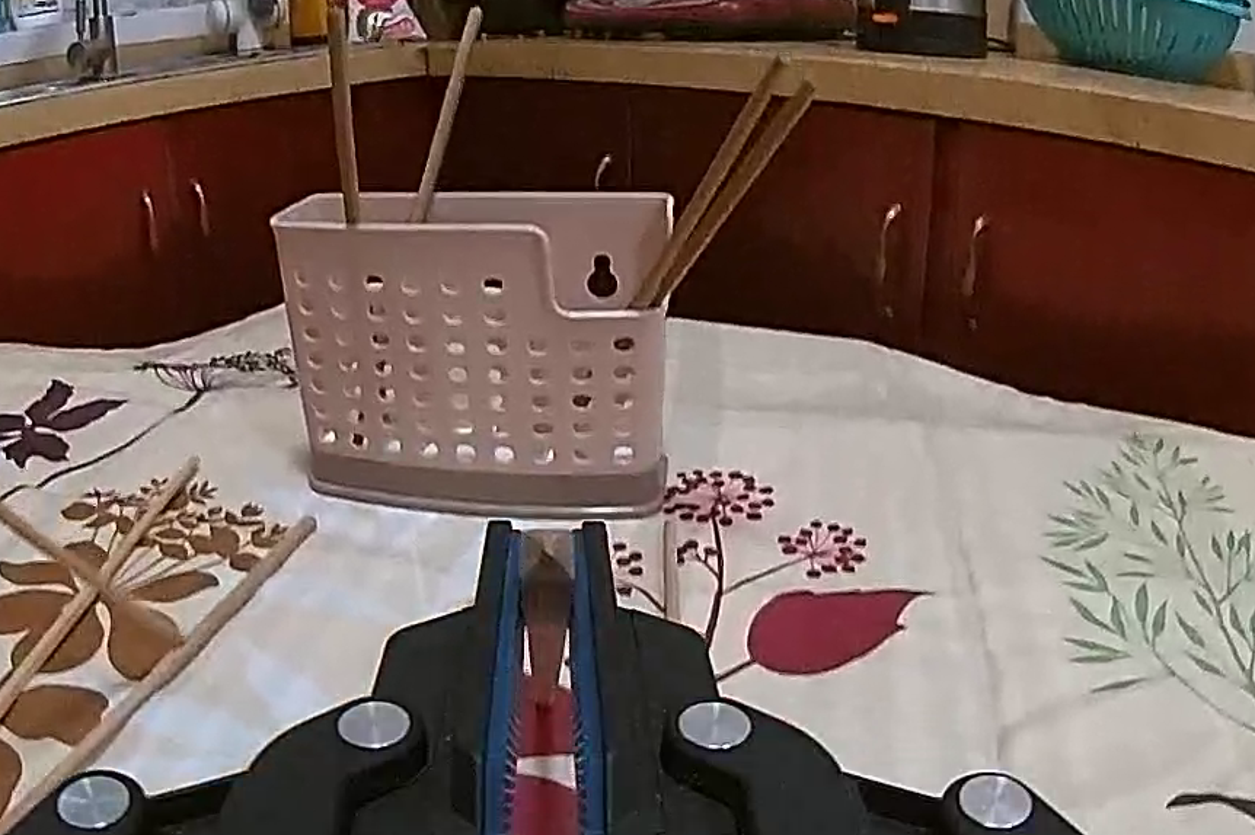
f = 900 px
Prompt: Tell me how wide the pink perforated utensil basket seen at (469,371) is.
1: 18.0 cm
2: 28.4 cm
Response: 1

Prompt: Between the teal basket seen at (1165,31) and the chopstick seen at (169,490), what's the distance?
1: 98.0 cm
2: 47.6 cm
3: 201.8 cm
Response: 1

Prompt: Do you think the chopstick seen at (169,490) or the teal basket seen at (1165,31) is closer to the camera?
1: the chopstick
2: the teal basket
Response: 1

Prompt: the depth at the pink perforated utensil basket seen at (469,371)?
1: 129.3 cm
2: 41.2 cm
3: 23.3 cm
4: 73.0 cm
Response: 2

